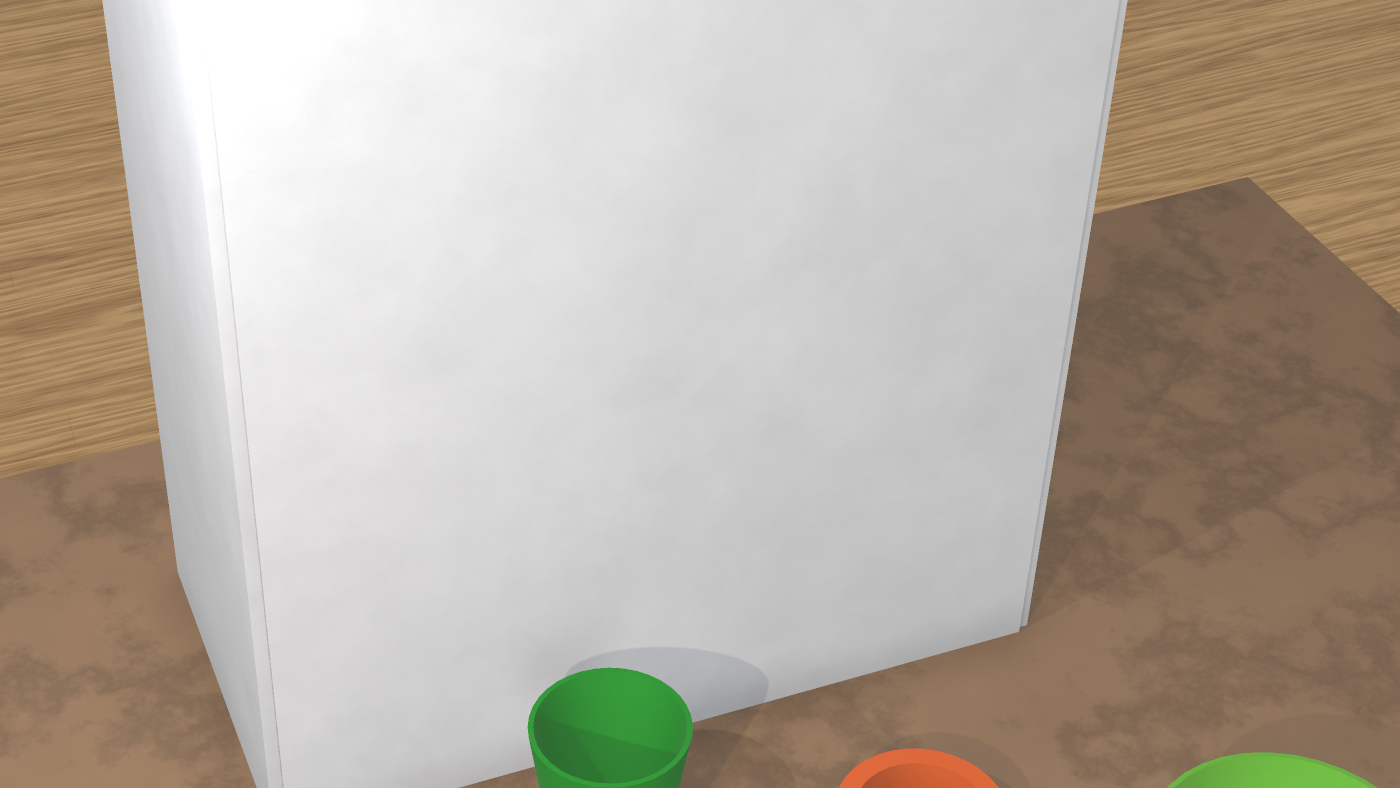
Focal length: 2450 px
[INFO] depth at the spot at pixel [1012, 233]: 1.32 metres
[INFO] the spot at pixel [116, 251] distance to camera: 3.19 metres
[INFO] the spot at pixel [1262, 611] depth (from camera): 1.55 metres
[INFO] shallower of the spot at pixel [1367, 735] and the spot at pixel [1377, 322]: The spot at pixel [1367, 735]
[INFO] distance the spot at pixel [1351, 681] to the spot at pixel [1377, 322]: 0.39 metres
[INFO] estimated depth of the spot at pixel [1351, 681]: 1.50 metres
[INFO] range to the spot at pixel [1111, 153]: 3.46 metres
